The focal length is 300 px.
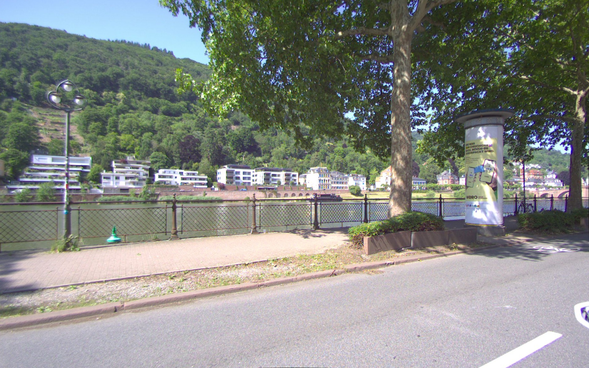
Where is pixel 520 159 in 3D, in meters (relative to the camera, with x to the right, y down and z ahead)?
(15.90, -1.86, 21.44)

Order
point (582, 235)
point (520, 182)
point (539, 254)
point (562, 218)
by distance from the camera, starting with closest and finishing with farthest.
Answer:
point (539, 254) → point (582, 235) → point (562, 218) → point (520, 182)

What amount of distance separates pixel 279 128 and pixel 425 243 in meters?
5.22

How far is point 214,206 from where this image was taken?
933 centimetres

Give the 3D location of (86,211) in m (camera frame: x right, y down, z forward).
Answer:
(-5.41, 0.62, 7.78)

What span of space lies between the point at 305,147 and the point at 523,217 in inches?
356

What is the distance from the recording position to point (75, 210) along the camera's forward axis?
25.1 feet

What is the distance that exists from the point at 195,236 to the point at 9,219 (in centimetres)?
423

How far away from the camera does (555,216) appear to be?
40.4 feet

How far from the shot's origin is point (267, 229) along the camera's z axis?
10507mm

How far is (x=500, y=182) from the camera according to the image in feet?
35.3

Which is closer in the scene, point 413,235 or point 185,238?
point 413,235

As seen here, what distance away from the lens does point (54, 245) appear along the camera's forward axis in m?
7.05

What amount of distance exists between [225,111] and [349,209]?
6.60 metres

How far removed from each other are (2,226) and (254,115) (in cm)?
671

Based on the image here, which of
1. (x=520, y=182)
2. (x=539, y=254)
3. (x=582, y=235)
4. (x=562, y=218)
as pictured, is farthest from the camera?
(x=520, y=182)

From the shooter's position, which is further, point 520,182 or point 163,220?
point 520,182

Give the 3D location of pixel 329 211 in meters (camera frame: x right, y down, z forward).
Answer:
(1.27, 0.94, 11.77)

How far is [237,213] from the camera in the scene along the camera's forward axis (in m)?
9.89

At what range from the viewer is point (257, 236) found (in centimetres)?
905

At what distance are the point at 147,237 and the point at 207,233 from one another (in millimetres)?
1688

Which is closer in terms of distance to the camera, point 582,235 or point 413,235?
point 413,235

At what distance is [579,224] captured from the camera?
44.4 ft
